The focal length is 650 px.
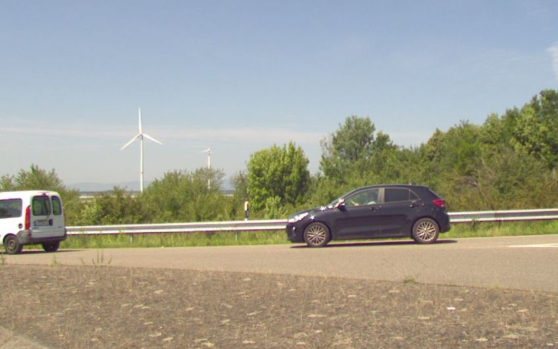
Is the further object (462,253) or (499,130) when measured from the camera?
(499,130)

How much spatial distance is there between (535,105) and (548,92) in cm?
213

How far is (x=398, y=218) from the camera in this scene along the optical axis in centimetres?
1527

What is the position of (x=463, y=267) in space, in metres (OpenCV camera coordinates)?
(2.73, 1.33, 9.61)

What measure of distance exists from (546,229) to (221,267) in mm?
11256

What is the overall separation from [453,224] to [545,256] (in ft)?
14.6

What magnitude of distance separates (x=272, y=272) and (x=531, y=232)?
10.8m

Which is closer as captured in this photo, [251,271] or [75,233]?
[251,271]

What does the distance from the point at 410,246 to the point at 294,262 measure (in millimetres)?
4171

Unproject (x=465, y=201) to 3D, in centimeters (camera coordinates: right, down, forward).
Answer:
(440, 61, 1529)

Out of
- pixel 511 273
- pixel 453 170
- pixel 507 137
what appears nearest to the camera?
pixel 511 273

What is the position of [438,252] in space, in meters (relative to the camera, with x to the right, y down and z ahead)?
(3.04, 1.45, 12.36)

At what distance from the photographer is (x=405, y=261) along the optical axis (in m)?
11.0

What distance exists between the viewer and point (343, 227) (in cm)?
1545

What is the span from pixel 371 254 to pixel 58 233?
933cm

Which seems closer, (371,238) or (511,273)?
(511,273)

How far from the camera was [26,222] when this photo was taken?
18194 mm

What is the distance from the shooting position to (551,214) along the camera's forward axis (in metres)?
18.6

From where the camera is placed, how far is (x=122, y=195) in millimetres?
28676

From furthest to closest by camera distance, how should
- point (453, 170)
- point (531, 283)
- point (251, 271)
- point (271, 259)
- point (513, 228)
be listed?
1. point (453, 170)
2. point (513, 228)
3. point (271, 259)
4. point (251, 271)
5. point (531, 283)

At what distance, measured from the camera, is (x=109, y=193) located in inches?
1103

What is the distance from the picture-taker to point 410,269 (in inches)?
386

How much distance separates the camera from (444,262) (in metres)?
10.6
